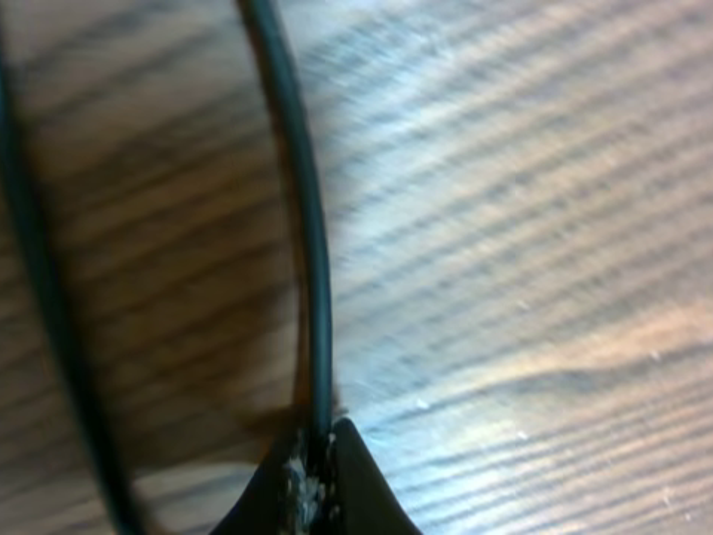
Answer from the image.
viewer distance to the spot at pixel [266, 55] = 7.9 cm.
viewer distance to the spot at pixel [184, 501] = 9.6 cm.
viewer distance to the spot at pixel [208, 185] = 8.2 cm.
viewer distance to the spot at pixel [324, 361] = 9.3 cm.
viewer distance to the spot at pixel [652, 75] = 9.5 cm.
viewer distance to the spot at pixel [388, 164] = 8.8 cm.
